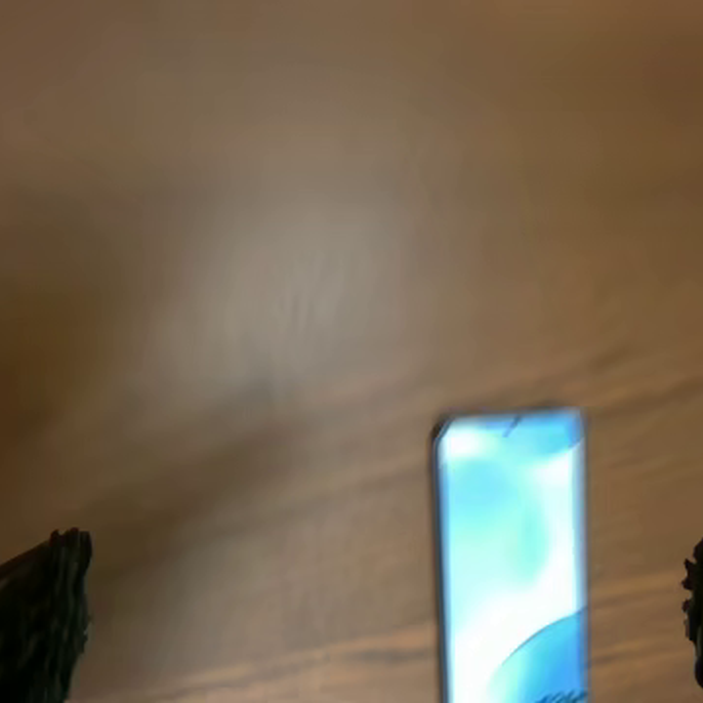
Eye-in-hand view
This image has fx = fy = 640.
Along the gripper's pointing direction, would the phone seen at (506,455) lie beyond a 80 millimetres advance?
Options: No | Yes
Yes
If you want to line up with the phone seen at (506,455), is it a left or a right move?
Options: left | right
right
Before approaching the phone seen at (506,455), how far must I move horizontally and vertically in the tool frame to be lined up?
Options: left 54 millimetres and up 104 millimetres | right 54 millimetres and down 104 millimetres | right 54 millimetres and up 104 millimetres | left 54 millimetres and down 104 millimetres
right 54 millimetres and down 104 millimetres
